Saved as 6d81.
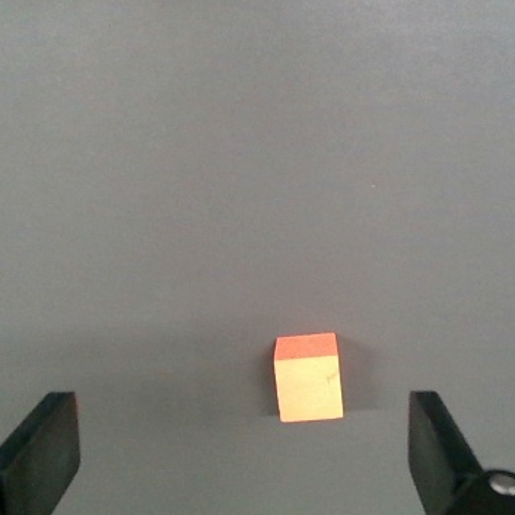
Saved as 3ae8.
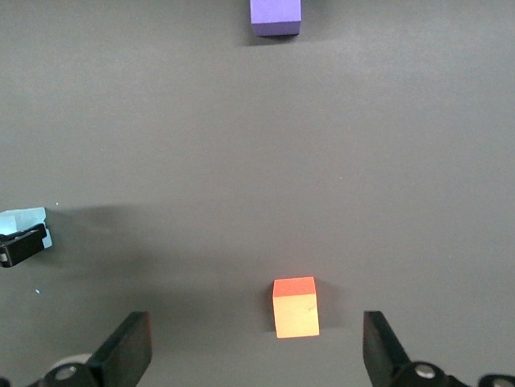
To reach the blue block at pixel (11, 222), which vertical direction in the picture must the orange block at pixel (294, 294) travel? up
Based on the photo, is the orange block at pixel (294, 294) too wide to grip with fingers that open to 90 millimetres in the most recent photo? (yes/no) no
